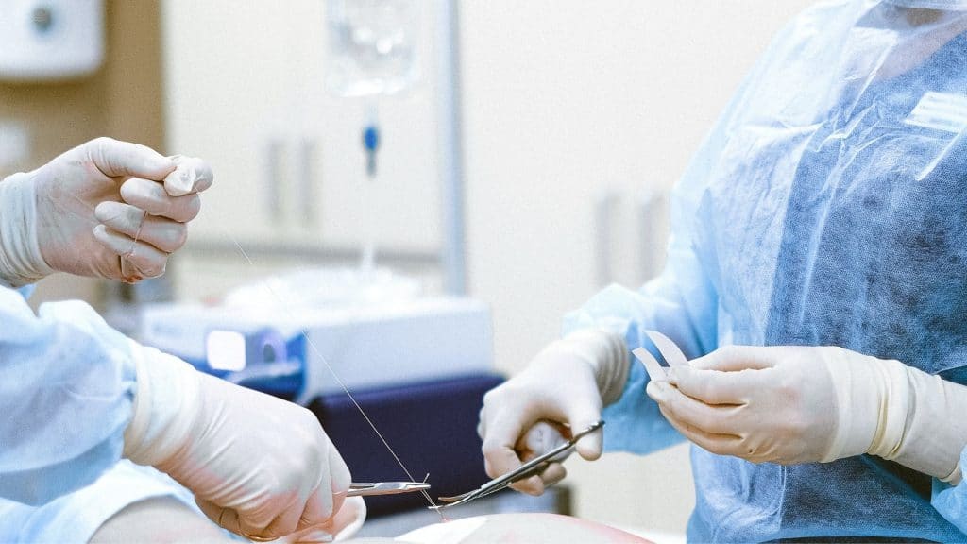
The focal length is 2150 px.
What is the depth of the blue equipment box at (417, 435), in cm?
294.9
